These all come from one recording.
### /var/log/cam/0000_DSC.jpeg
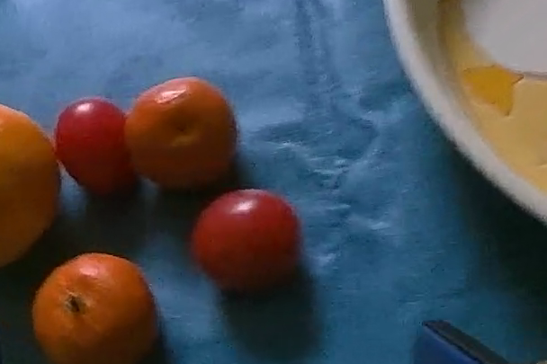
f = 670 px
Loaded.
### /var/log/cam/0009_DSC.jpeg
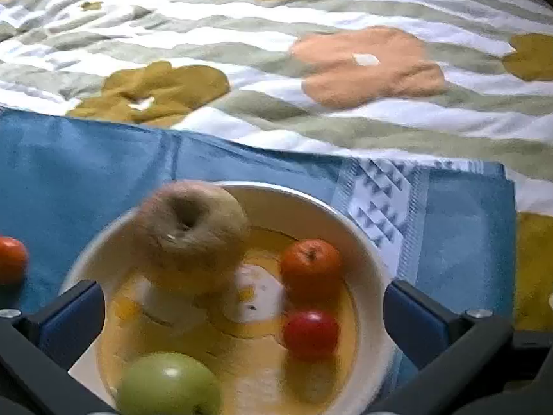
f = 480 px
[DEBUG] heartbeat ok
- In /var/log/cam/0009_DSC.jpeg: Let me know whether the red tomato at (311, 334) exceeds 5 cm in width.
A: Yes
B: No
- B: No
